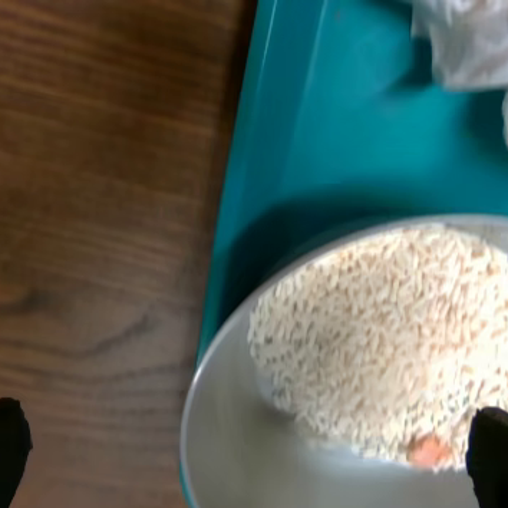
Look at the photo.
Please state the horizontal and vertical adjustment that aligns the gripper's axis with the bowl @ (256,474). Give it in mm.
right: 3 mm, down: 48 mm

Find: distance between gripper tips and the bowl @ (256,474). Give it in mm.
56 mm

